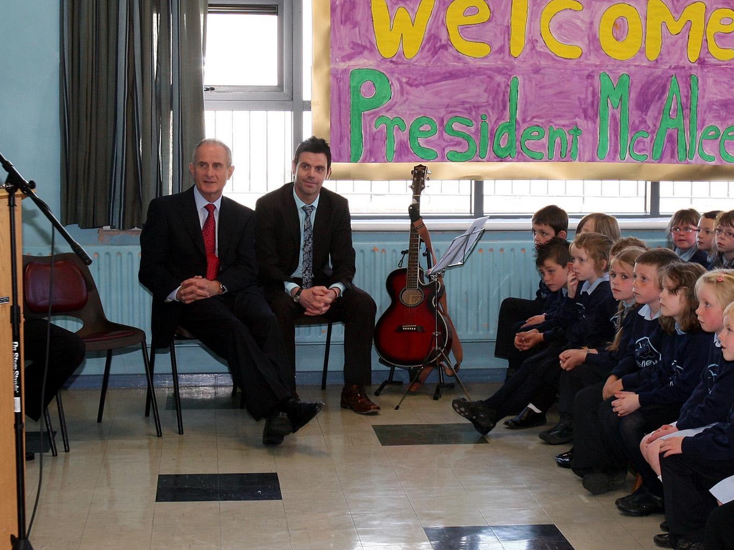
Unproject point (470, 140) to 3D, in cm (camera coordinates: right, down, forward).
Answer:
(55, -72, 654)

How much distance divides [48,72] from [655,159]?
3.20m

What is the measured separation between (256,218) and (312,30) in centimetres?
128

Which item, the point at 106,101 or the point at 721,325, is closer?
the point at 721,325

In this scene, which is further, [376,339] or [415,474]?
[376,339]

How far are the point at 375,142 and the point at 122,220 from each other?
136 cm

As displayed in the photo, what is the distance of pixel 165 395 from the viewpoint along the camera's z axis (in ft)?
20.2

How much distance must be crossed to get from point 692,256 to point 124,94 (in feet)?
9.43

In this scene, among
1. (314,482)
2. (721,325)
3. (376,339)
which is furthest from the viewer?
(376,339)

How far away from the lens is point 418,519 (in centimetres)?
405

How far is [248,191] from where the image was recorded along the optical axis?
6655 millimetres

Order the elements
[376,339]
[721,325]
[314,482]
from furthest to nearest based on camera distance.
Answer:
[376,339]
[314,482]
[721,325]

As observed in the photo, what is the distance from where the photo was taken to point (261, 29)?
6.56 meters

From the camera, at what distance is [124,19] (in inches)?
241

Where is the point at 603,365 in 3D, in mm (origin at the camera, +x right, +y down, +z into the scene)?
(930, 356, 4775)

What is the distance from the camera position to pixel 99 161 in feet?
20.2

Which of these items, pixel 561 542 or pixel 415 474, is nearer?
pixel 561 542

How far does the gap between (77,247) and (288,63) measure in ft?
11.7

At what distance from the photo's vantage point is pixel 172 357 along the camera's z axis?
5297 mm

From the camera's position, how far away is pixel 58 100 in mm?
6239

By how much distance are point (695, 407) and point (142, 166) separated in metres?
3.39

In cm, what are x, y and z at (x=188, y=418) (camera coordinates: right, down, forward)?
(-81, 65, 564)

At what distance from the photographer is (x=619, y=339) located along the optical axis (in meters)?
4.66
